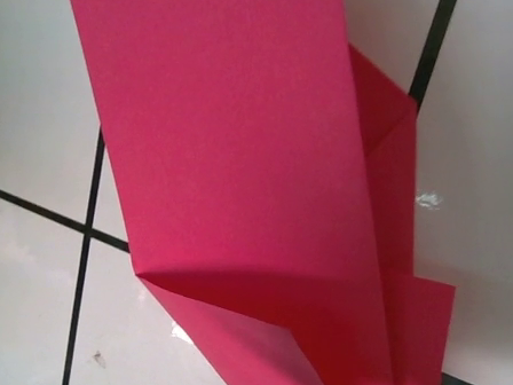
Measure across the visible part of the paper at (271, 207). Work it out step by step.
Real size ≈ 9.5 cm
Opposite edges: (130, 241), (414, 174)
Size in pixels = √((414 - 130)² + (241 - 174)²) = 292 px
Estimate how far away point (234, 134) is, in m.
0.12
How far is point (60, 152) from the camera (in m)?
0.18
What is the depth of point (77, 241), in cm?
18.1
